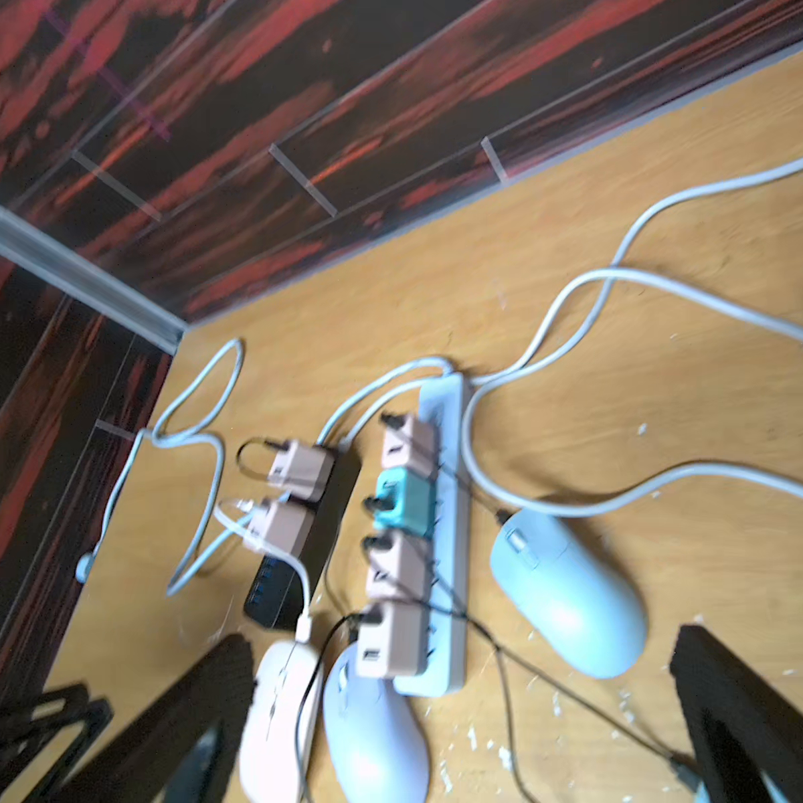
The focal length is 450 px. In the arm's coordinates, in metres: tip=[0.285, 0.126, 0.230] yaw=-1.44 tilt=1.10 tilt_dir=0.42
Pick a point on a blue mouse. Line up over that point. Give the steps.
Blue mouse: at (572, 595)
Where the gripper would land: (655, 687)
Gap right in the picture: about -0.032 m
Gap up in the picture: about 0.043 m
Picture right, in the arm's axes = (cos(yaw), sin(yaw)) = (cos(-1.44), sin(-1.44)) = (0.130, -0.991)
Picture up, in the arm's axes = (-sin(yaw), cos(yaw)) = (0.991, 0.130)
Move = gap right * picture right + gap up * picture up = -0.032 * (0.130, -0.991) + 0.043 * (0.991, 0.130) = (0.038, 0.037) m
New position = tip + move = (0.285, 0.126) + (0.038, 0.037) = (0.323, 0.163) m
Length of the move = sqrt(0.038^2 + 0.037^2) = 0.053 m
Already lined up (within 0.02 m)? 0.053 >= 0.02, so no
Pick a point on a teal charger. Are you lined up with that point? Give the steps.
Teal charger: at (402, 500)
Where the gripper would land: (655, 687)
Gap right in the picture: about -0.135 m
Gap up in the picture: about 0.104 m
Picture right, in the arm's axes = (cos(yaw), sin(yaw)) = (cos(-1.44), sin(-1.44)) = (0.130, -0.991)
Picture up, in the arm's axes = (-sin(yaw), cos(yaw)) = (0.991, 0.130)
Move = gap right * picture right + gap up * picture up = -0.135 * (0.130, -0.991) + 0.104 * (0.991, 0.130) = (0.086, 0.147) m
New position = tip + move = (0.285, 0.126) + (0.086, 0.147) = (0.371, 0.273) m
Length of the move = sqrt(0.086^2 + 0.147^2) = 0.170 m
Lined up (within 0.02 m)? 0.170 >= 0.02, so no
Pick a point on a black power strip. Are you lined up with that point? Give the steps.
Black power strip: at (273, 603)
Where the gripper would land: (655, 687)
Gap right in the picture: about -0.301 m
Gap up in the picture: about 0.058 m
Picture right, in the arm's axes = (cos(yaw), sin(yaw)) = (cos(-1.44), sin(-1.44)) = (0.130, -0.991)
Picture up, in the arm's axes = (-sin(yaw), cos(yaw)) = (0.991, 0.130)
Move = gap right * picture right + gap up * picture up = -0.301 * (0.130, -0.991) + 0.058 * (0.991, 0.130) = (0.018, 0.306) m
New position = tip + move = (0.285, 0.126) + (0.018, 0.306) = (0.303, 0.432) m
Length of the move = sqrt(0.018^2 + 0.306^2) = 0.307 m
Lined up (within 0.02 m)? 0.307 >= 0.02, so no
